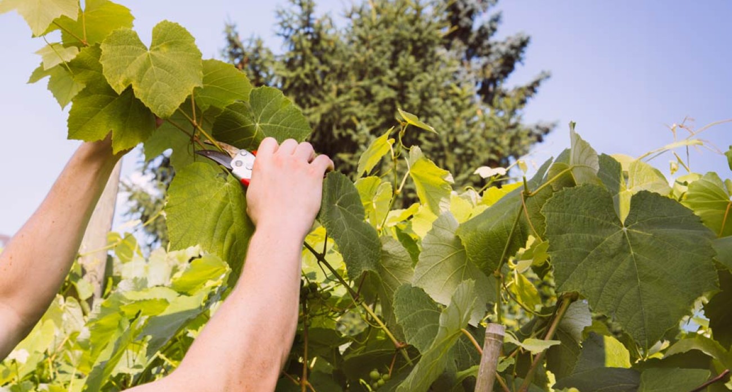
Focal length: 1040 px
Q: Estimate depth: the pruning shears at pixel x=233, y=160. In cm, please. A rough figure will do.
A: Roughly 113 centimetres.
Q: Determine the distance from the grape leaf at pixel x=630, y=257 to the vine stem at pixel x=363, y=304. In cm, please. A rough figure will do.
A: I get 32 centimetres.
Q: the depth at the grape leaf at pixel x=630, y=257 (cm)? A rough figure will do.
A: Depth: 100 centimetres.
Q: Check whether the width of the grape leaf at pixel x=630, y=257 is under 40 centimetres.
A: yep
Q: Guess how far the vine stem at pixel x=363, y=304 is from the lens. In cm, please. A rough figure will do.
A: Approximately 118 centimetres.
